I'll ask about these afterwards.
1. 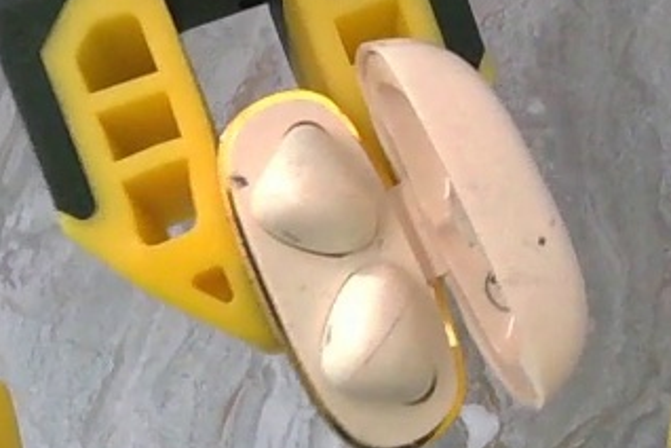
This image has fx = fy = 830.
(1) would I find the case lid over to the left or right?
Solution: right
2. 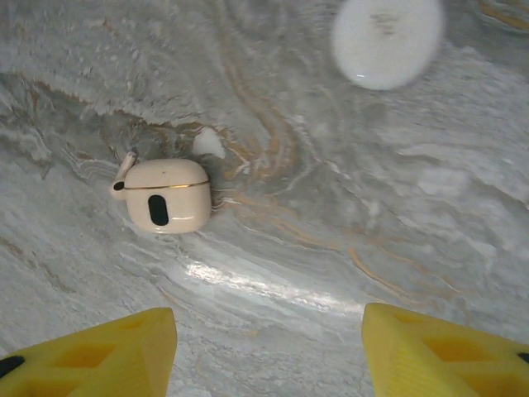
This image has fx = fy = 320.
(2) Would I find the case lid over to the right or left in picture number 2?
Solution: left
